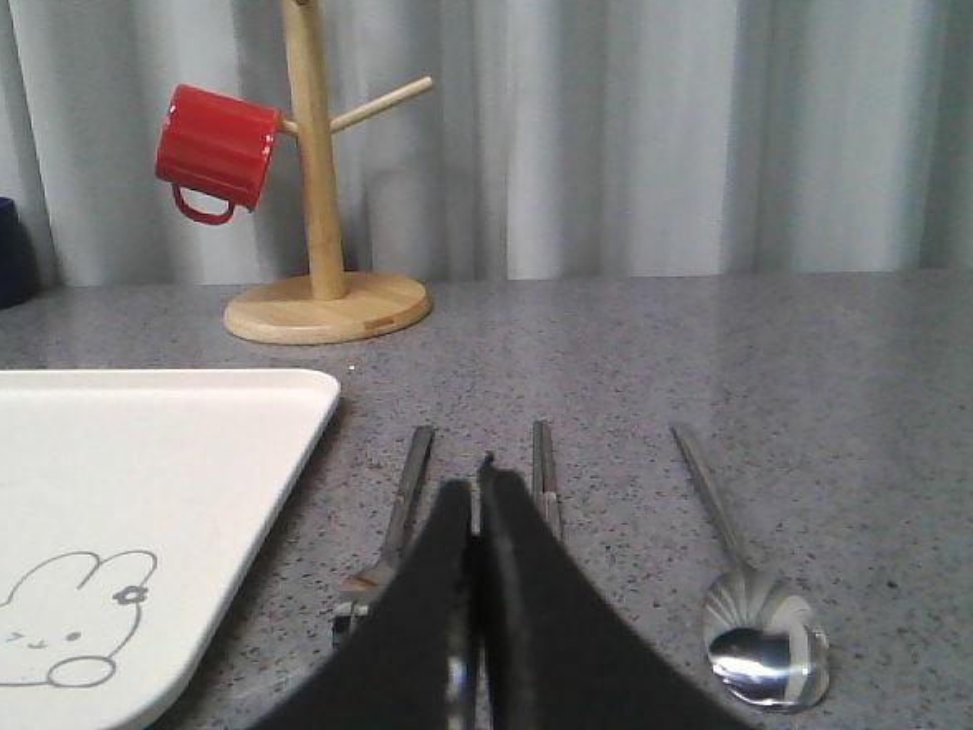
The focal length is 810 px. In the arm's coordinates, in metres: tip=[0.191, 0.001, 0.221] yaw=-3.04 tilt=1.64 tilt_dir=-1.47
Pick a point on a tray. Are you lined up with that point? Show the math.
Tray: pixel (113, 499)
Going straight down, the gripper lands: below the image
Error right in the image ≈ -0.164 m
Error up in the image ≈ 0.213 m
Image right, in the arm's axes = (cos(yaw), sin(yaw)) = (cos(-3.04), sin(-3.04)) = (-0.995, -0.101)
Image up, in the arm's axes = (-sin(yaw), cos(yaw)) = (0.101, -0.995)
Move = error right × image right + error up × image up = -0.164 × (-0.995, -0.101) + 0.213 × (0.101, -0.995) = (0.185, -0.195) m
Target = tip + move = (0.191, 0.001) + (0.185, -0.195) = (0.376, -0.194) m
Length of the move = √(0.185² + (-0.195)²) = 0.269 m
Lined up (within 0.02 m)? 0.269 ≥ 0.02, so no
